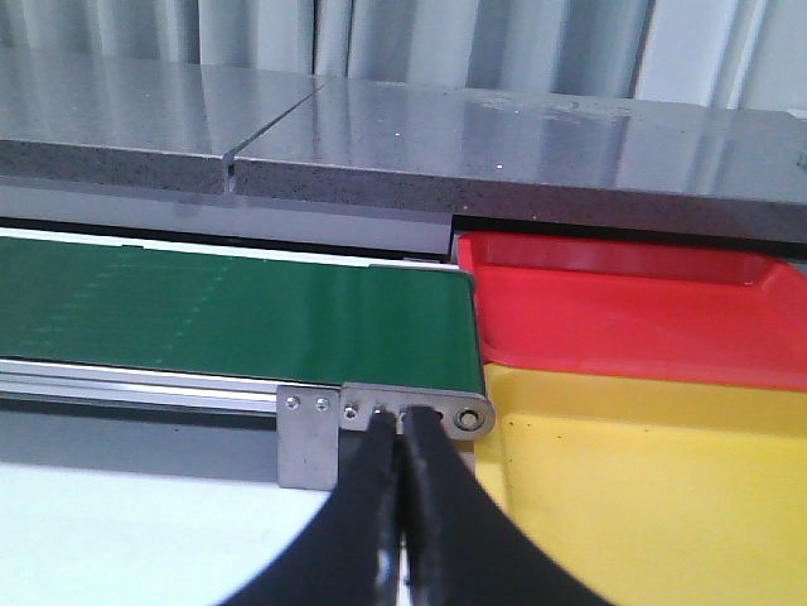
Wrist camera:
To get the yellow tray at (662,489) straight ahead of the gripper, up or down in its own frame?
Down.
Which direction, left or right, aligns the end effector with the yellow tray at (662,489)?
Right.
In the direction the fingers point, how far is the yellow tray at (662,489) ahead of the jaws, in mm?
Roughly 201 millimeters.
